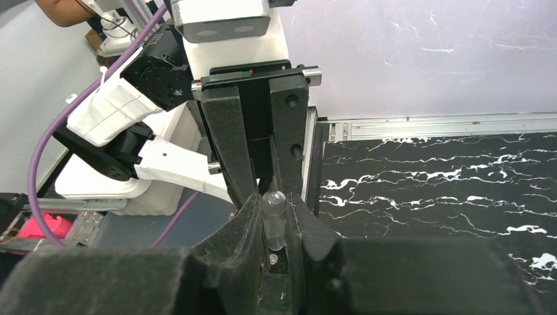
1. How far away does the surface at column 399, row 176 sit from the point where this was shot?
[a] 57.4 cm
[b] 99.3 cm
[a] 57.4 cm
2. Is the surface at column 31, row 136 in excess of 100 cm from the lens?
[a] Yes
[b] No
[a] Yes
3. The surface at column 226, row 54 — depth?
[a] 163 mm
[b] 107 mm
[a] 163 mm
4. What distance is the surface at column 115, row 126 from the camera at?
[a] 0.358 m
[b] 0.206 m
[a] 0.358 m
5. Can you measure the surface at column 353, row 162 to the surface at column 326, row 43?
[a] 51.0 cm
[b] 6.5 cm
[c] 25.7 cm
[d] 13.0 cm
[c] 25.7 cm
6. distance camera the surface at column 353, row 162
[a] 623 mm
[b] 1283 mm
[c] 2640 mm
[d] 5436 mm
[a] 623 mm
